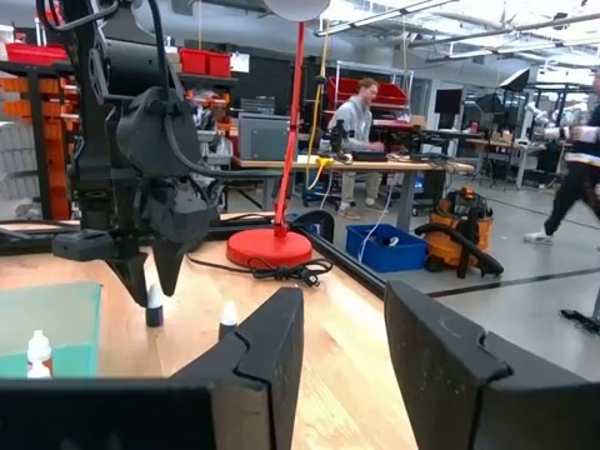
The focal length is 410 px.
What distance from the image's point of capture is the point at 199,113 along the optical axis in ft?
6.980

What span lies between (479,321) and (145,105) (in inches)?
88.08

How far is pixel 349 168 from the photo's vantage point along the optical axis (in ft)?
8.078

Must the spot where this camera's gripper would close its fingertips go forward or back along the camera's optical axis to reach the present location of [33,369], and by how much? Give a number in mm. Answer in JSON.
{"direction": "forward", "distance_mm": 203}

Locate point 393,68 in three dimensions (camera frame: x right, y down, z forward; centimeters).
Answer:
(123.5, -207.7, 533.6)

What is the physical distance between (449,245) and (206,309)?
254.4cm

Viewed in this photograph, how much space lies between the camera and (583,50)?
17.213ft

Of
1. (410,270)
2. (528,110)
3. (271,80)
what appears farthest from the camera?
(528,110)

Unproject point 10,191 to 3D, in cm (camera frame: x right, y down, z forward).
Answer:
(-176.3, -20.1, 246.6)

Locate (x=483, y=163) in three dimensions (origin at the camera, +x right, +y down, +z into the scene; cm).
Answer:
(254.0, -85.6, 555.8)

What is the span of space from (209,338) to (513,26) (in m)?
6.121

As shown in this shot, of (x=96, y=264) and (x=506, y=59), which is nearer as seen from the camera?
(x=96, y=264)

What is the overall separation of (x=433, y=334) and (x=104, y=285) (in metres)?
0.560

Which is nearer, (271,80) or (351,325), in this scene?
(351,325)

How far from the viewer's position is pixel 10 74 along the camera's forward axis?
2.294 meters

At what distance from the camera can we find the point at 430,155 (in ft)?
10.818

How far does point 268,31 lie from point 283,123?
2.944 meters

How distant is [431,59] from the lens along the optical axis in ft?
17.441

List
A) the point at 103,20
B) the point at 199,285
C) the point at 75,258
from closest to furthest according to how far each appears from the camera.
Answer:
1. the point at 75,258
2. the point at 103,20
3. the point at 199,285

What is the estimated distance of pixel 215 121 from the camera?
219.5 cm

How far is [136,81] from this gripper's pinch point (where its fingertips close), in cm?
34.4

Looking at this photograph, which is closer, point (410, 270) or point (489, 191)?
point (410, 270)

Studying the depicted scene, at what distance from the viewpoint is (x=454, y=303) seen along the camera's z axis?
7.794ft

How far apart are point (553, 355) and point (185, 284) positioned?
6.488ft

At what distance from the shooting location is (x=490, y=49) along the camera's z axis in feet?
17.241

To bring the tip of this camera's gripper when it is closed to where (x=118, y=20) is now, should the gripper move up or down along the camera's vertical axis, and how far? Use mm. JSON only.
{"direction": "up", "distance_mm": 221}

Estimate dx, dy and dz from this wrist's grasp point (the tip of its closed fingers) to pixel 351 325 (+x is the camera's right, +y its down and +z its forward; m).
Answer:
(0.050, 0.102, 0.376)
